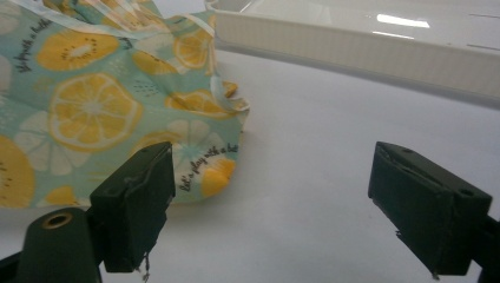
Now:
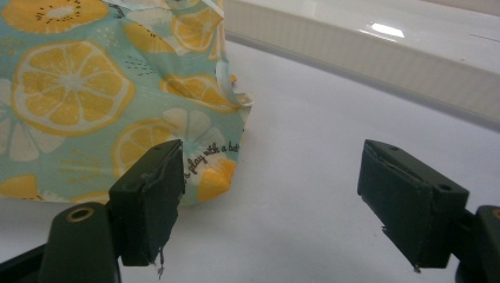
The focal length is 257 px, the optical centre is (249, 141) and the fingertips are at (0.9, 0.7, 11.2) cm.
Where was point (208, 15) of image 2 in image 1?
[204, 33]
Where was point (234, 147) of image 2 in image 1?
[233, 148]
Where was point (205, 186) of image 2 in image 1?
[207, 184]
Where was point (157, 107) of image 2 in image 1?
[162, 121]
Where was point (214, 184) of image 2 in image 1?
[214, 181]
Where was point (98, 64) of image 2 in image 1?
[111, 92]
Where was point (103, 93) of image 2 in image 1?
[117, 114]
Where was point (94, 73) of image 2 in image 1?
[109, 99]
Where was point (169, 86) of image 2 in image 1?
[174, 102]
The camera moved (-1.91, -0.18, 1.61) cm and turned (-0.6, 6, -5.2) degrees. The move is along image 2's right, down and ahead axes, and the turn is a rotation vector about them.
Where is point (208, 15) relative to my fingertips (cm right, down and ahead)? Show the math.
Same point in image 1: (204, 33)
Lens distortion: small
Without the rotation = (204, 33) rotated by (0.6, -6, 5.2) degrees = (186, 22)
Disparity in x = 186 - 208 = -22 px
Pixels from centre = 186 - 249 = -63 px
Depth = (focal length * move right - pixels from centre * move ahead) / disparity = (257 * (-1.91) - (-63) * 1.61) / (-22) = (-490.87 - (-101.43)) / (-22) = -389.44 / (-22) = 17.7 cm
Right of the camera = (x - centre x) * depth / focal length = (208 - 249) * 17.7 / 257 = -2.8 cm
Down from the camera = (y - centre y) * depth / focal length = (15 - 141) * 17.7 / 257 = -8.7 cm
From the fingertips = (right, down, depth) - fingertips = (-2.8, -8.7, 17.7) - (0.9, 0.7, 11.2) = (-3.7, -9.4, 6.5) cm
Between the fingers? no
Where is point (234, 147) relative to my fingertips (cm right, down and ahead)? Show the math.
Same point in image 1: (233, 148)
Lens distortion: small
Without the rotation = (233, 148) rotated by (0.6, -6, 5.2) degrees = (205, 143)
Disparity in x = 205 - 234 = -29 px
Pixels from centre = 205 - 249 = -44 px
Depth = (focal length * move right - pixels from centre * move ahead) / disparity = (257 * (-1.91) - (-44) * 1.61) / (-29) = (-490.87 - (-70.84)) / (-29) = -420.03 / (-29) = 14.5 cm
Right of the camera = (x - centre x) * depth / focal length = (234 - 249) * 14.5 / 257 = -0.8 cm
Down from the camera = (y - centre y) * depth / focal length = (147 - 141) * 14.5 / 257 = 0.3 cm
From the fingertips = (right, down, depth) - fingertips = (-0.8, 0.3, 14.5) - (0.9, 0.7, 11.2) = (-1.7, -0.4, 3.3) cm
Between the fingers? no
